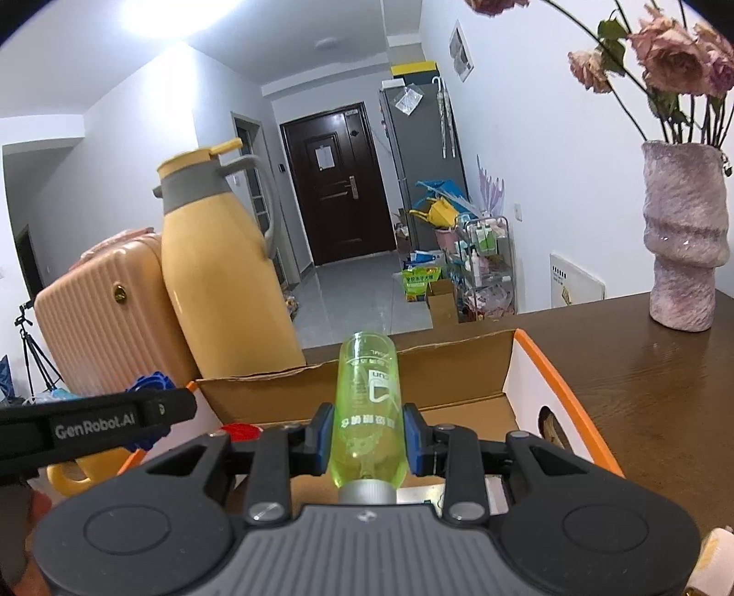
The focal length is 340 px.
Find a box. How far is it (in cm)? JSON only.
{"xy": [442, 300], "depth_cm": 200.2}
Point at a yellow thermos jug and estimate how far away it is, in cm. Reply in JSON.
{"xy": [220, 278], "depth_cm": 34.8}
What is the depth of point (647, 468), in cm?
17.9
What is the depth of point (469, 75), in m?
1.564
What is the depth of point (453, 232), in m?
2.250
